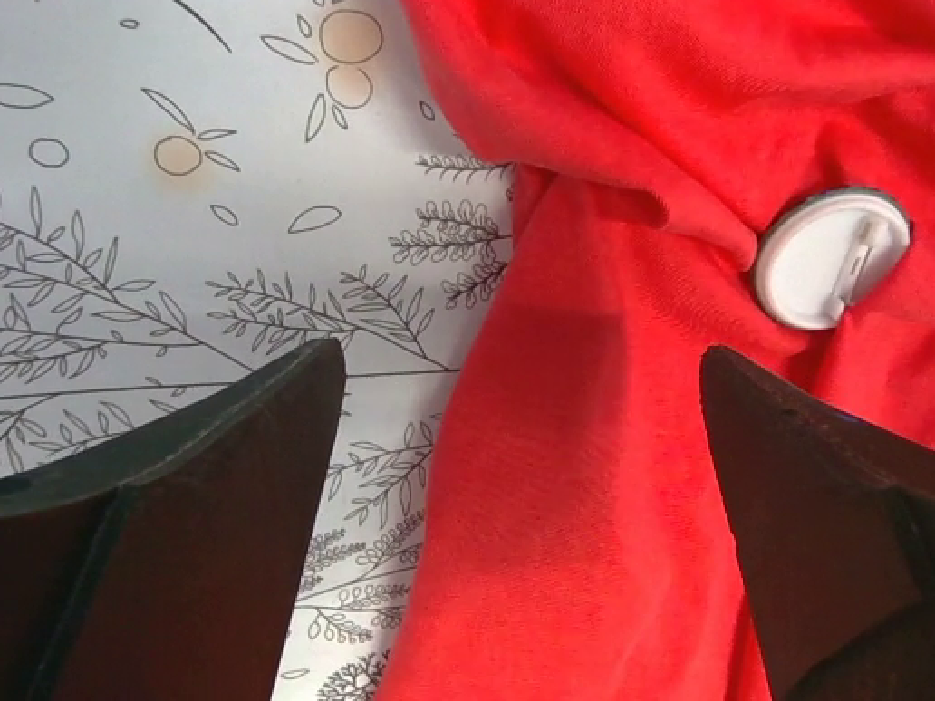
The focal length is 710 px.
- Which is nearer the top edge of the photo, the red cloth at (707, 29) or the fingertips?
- The red cloth at (707, 29)
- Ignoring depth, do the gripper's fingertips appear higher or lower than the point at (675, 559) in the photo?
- Higher
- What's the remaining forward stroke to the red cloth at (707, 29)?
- 1.9 inches
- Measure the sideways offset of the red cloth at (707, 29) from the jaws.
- Right by 1.5 inches
